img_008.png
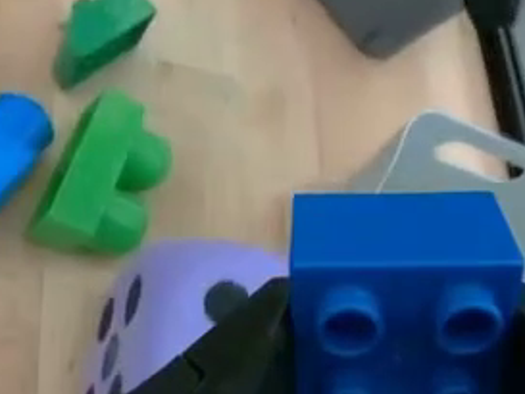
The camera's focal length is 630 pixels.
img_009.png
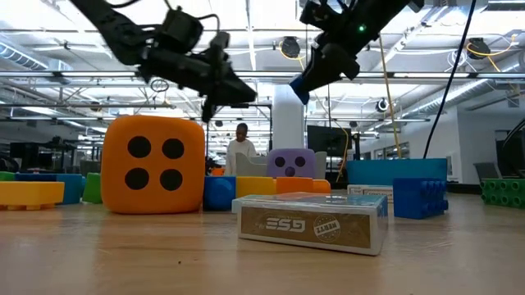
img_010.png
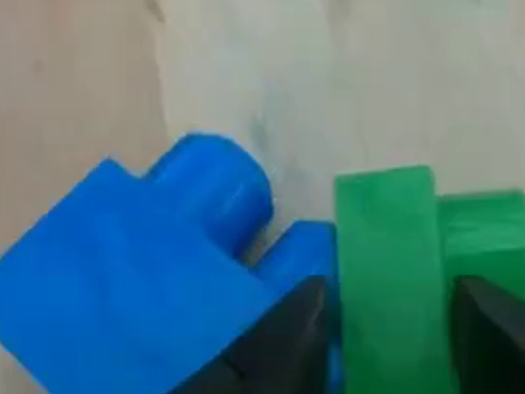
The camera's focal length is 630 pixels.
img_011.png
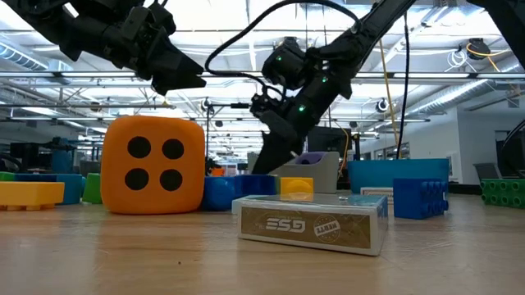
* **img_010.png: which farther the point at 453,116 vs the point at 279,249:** point at 453,116
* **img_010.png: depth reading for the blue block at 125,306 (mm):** 113
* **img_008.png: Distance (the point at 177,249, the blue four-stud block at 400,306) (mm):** 140
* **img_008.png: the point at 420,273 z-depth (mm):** 82
